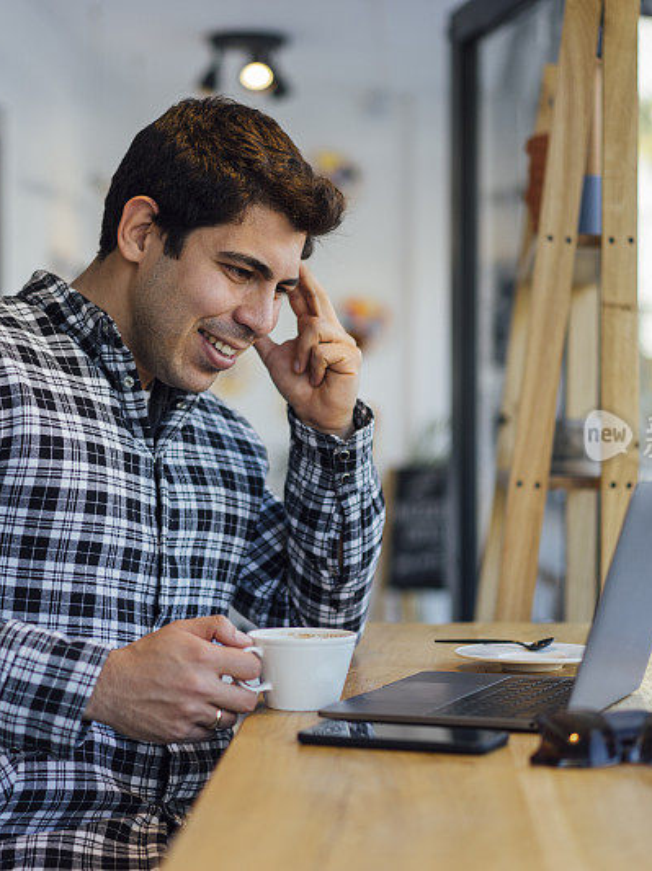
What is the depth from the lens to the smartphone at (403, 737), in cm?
106.9
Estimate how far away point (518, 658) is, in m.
1.51
